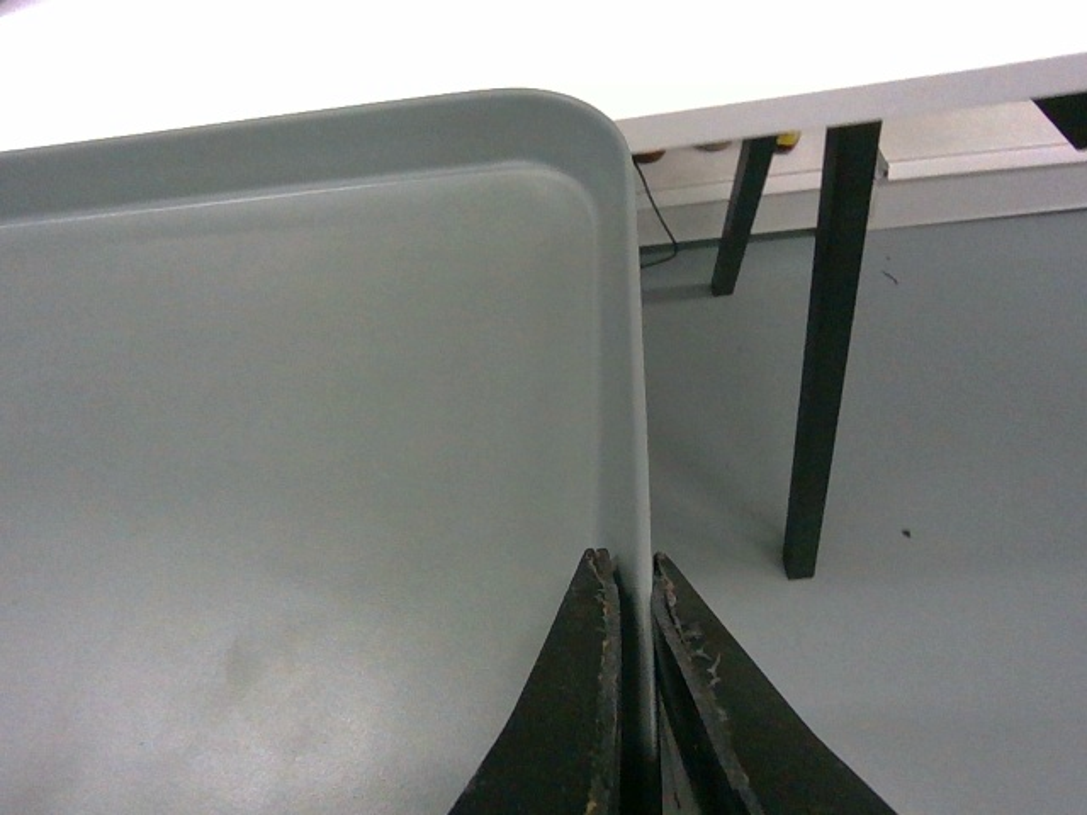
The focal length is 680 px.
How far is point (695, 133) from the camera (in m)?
0.327
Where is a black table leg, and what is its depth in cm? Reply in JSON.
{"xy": [851, 153], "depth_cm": 58.4}
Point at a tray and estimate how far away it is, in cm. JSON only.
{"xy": [323, 406], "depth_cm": 13.5}
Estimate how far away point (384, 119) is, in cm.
16.5
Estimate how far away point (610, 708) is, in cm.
6.9
